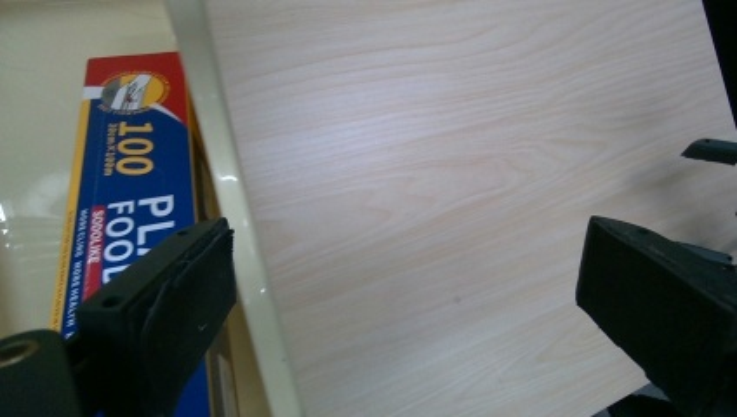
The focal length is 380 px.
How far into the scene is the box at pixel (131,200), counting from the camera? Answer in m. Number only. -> 0.162
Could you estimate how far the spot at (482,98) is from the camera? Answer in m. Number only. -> 0.336
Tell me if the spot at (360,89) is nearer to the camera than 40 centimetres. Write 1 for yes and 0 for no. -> 1
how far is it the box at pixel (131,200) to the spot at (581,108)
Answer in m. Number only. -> 0.385
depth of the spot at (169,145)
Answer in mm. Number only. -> 182
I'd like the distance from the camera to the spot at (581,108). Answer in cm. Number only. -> 36.8
